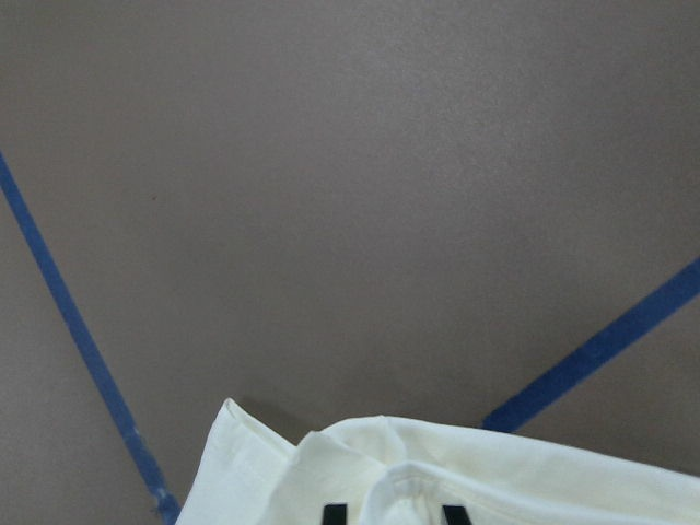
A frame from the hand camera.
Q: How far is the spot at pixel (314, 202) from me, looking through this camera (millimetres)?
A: About 237 mm.
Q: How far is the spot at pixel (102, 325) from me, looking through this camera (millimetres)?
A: About 263 mm.
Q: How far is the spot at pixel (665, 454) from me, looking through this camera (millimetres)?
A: About 175 mm.
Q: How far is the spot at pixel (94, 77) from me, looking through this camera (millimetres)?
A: About 298 mm.
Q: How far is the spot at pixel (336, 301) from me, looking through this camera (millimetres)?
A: About 224 mm.
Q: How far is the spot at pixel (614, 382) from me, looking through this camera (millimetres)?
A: About 184 mm.
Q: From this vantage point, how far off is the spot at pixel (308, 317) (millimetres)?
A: About 227 mm.
